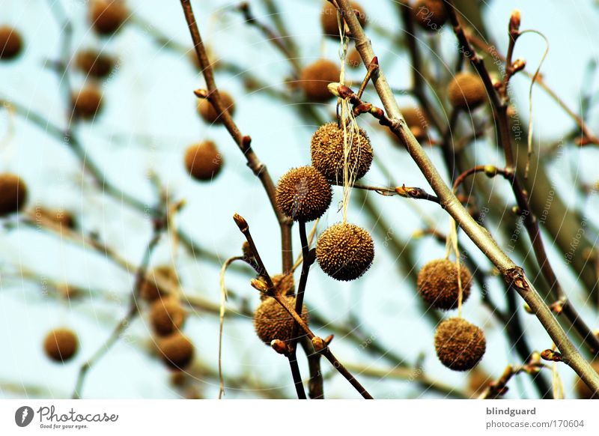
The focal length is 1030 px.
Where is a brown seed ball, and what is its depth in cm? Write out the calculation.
Position in the image: (335, 152)
Edge pixels: (311, 144), (371, 162)
Apparent size = √((371 − 311)² + (162 − 144)²) = 63 px
Real size ≈ 2.9 cm
Depth = focal length × real size ÷ apparent size = 1030 × 2.9 ÷ 63 = 47.4 cm
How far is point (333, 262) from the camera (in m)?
0.474
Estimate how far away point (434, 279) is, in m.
0.573
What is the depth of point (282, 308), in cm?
53.0
